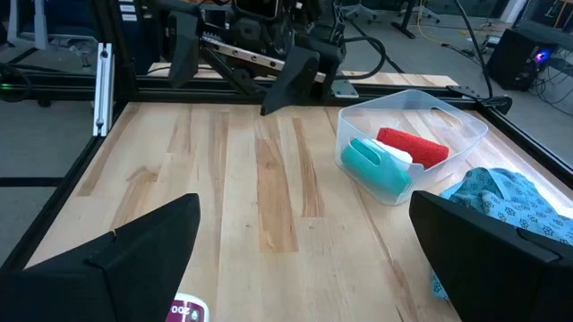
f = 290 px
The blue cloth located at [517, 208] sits 27.2 centimeters from the gripper's fingertips.
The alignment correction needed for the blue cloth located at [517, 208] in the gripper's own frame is 21.3 centimeters right and 8.6 centimeters down.
